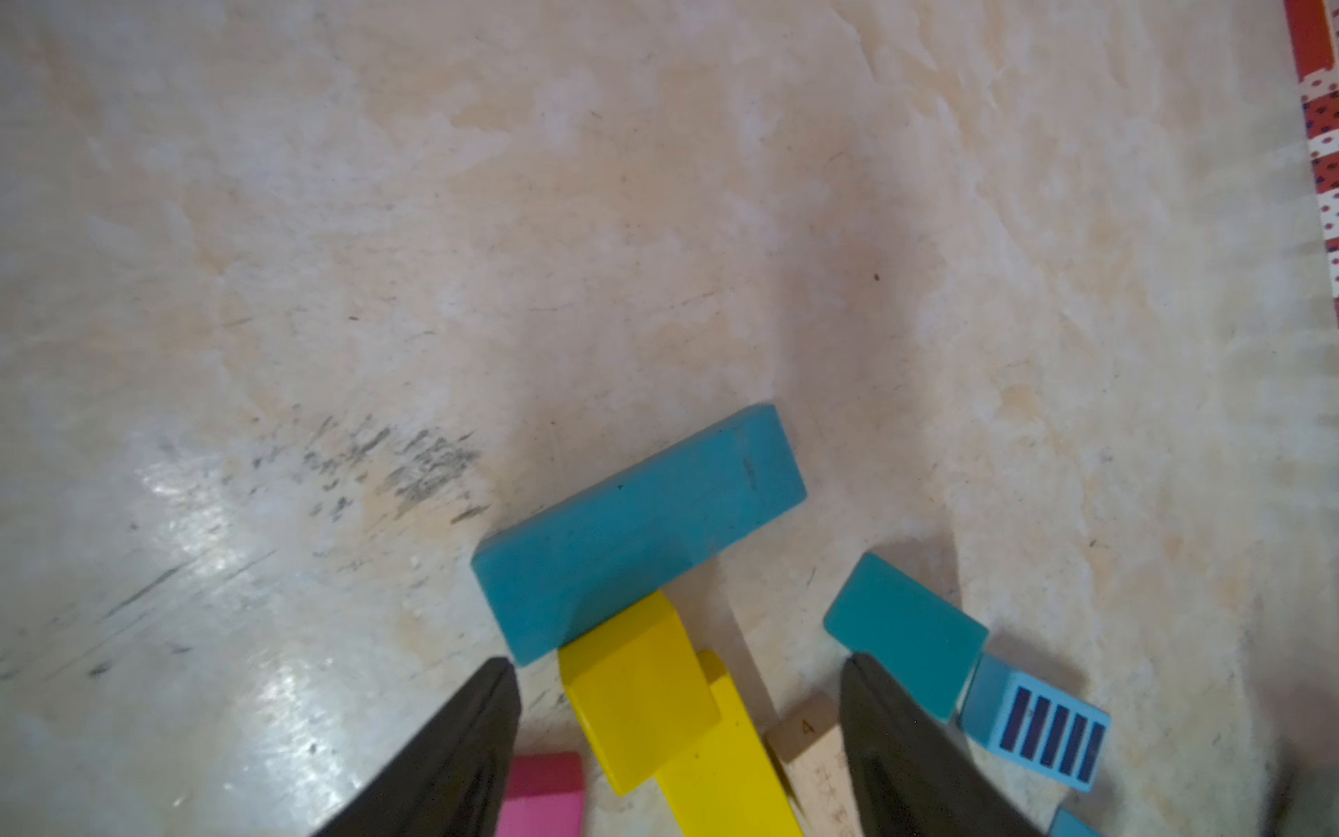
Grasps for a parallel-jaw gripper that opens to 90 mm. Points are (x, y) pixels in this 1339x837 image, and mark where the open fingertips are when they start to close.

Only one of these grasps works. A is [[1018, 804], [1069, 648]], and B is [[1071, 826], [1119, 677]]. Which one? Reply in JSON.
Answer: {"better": "A", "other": "misses"}

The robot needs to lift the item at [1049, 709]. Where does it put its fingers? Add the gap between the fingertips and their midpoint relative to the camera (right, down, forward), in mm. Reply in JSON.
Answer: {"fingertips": [[1001, 784], [1045, 649]], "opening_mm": 51, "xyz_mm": [135, 110, 182]}

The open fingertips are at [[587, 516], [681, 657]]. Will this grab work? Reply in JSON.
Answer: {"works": false, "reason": "too_narrow"}

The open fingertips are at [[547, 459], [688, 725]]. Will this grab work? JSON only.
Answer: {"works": true}

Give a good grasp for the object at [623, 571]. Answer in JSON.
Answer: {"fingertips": [[649, 363], [730, 615]]}

